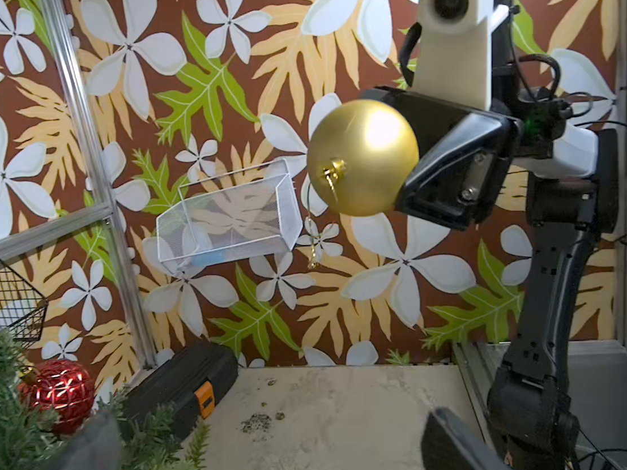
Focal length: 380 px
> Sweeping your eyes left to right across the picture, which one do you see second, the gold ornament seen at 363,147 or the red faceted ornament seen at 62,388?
the gold ornament
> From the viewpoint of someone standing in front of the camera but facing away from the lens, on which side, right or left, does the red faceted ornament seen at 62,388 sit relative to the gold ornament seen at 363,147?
left
